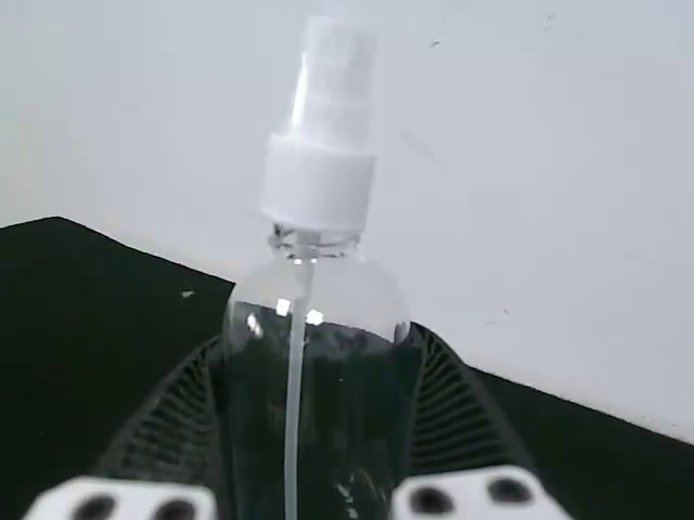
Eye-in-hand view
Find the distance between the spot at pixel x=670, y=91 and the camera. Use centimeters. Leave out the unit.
20.2
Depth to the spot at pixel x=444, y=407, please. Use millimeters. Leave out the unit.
96
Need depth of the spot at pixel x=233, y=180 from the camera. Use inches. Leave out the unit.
12.8
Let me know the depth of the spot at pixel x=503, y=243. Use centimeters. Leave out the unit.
25.0
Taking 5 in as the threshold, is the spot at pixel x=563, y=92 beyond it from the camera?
Yes.
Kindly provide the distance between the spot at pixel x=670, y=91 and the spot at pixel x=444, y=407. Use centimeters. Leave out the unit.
18.4
